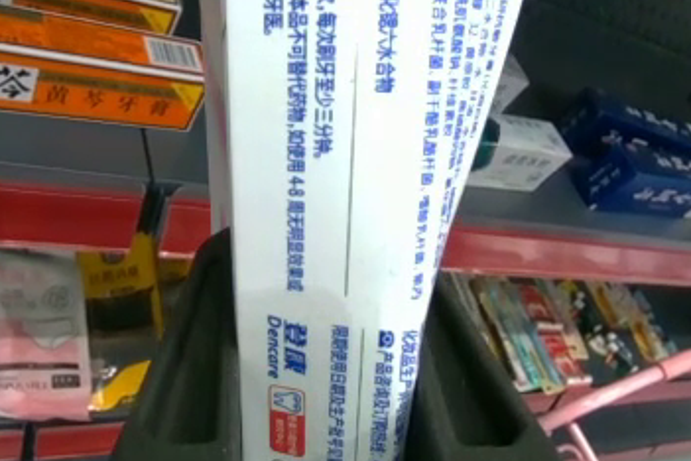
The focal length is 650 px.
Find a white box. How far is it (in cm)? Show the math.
Pixel: (530, 152)
Endpoints: (517, 190), (524, 119)
Size in pixels = sqrt((524 - 517)^2 + (190 - 119)^2) = 71 px
Actual size: about 6.0 cm
Distance = focal length * actual size / size in pixels = 650 * 6.0 / 71 = 54.9 cm
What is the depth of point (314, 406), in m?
0.09
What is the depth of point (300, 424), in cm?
8.9
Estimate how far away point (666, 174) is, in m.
0.61
